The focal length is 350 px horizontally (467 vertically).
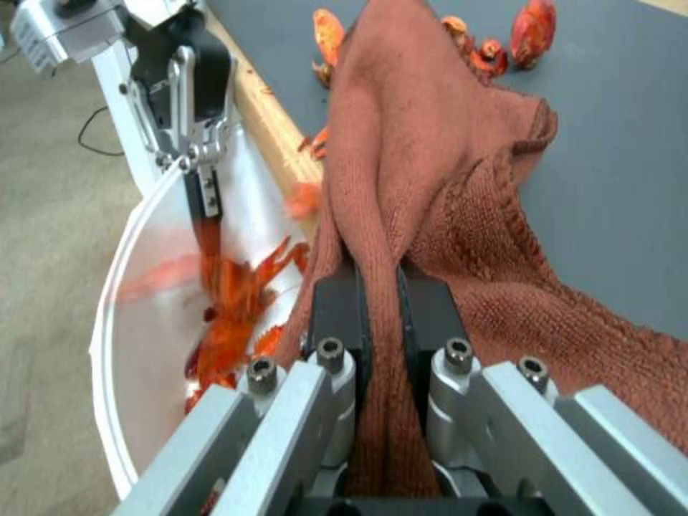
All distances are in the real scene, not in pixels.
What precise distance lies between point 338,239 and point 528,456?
7.8 cm

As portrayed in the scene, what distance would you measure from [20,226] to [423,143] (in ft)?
5.446

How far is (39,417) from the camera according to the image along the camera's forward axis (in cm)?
85.8

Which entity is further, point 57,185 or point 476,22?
point 57,185

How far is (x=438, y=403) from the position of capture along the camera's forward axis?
0.085m

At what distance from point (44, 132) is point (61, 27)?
6.394ft

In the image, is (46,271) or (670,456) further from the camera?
(46,271)

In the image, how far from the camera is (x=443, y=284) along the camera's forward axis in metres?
0.108

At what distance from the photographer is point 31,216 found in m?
1.304

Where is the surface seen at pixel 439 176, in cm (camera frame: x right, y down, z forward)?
(3.6, -2.4, 13.3)

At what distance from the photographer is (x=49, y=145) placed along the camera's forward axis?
1583 mm

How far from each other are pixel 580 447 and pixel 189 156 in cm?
24.9

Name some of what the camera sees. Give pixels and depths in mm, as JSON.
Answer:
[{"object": "rust-red towel", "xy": [429, 164], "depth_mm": 132}]

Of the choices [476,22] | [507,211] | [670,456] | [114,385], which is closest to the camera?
[670,456]

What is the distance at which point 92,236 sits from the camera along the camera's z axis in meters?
1.222

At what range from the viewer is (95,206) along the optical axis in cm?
131.3

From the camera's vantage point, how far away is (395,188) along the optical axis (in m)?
0.127

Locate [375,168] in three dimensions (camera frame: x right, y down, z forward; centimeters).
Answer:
(1.1, -2.6, 13.0)
